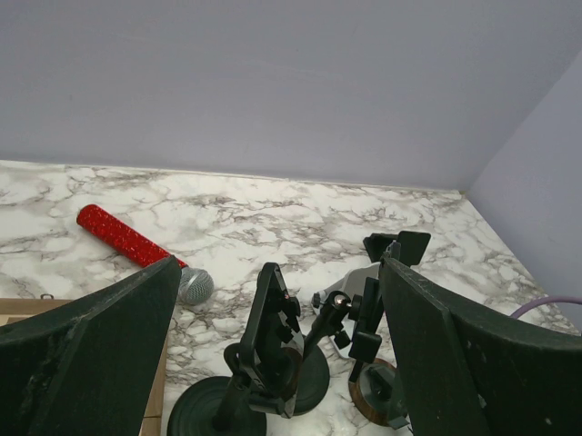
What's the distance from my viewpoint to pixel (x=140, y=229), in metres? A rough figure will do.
0.58 m
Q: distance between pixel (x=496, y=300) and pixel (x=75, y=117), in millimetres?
856 mm
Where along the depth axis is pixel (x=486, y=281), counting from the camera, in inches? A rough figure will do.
30 in
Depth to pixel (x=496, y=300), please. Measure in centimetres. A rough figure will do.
72 cm
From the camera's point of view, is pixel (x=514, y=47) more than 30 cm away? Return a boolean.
True
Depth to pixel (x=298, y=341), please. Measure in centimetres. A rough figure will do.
31 cm
